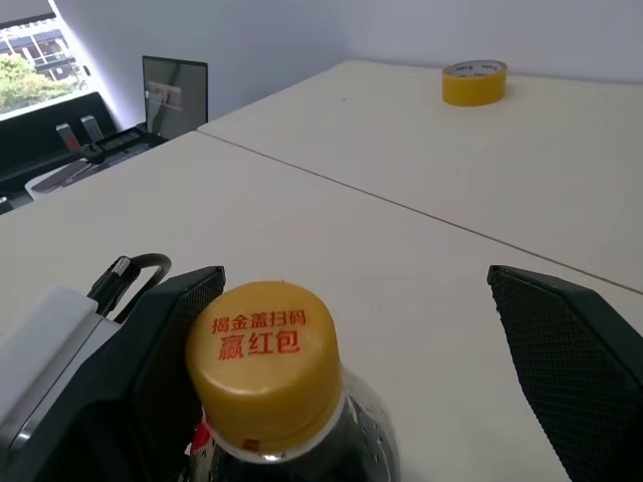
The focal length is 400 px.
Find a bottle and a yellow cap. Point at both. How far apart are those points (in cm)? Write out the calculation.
Bottle: at (288, 416), depth ≈ 6.8 cm
Yellow cap: at (262, 355), depth ≈ 7.0 cm
Gap across the image ≈ 1.1 cm
Depth gap = 7.0 - 6.8 = 0.2 cm
Total distance = sqrt(gap across the image^2 + depth gap^2) = sqrt(1.1^2 + 0.2^2) = 1.1 cm
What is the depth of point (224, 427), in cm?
7.0
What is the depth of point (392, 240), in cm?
34.3
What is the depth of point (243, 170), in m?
0.51
